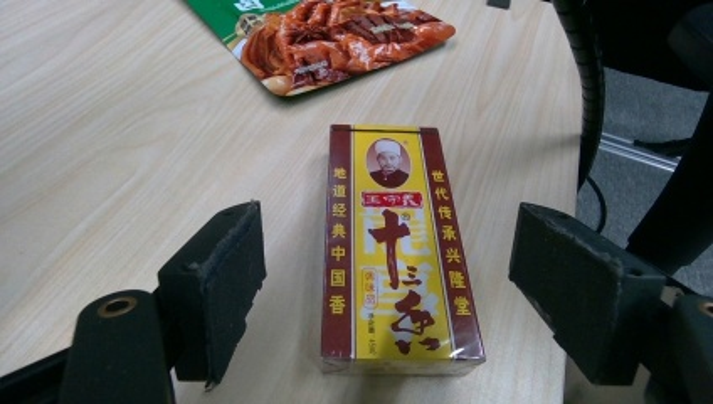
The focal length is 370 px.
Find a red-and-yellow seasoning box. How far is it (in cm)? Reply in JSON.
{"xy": [399, 320], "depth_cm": 13.3}
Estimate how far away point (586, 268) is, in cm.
7.3
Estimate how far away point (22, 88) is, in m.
0.232
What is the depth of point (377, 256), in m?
0.148
